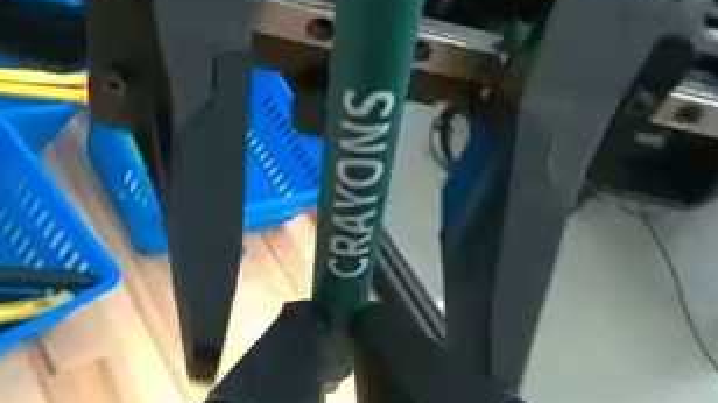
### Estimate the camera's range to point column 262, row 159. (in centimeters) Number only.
55.1

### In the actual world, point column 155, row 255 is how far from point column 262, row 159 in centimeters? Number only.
12.8

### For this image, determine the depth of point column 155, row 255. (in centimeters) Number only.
45.4

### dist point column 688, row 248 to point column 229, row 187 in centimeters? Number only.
300.5

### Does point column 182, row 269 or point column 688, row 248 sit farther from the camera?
point column 688, row 248

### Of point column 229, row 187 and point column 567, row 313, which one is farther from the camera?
point column 567, row 313

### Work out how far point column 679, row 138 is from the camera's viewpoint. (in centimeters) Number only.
19.4

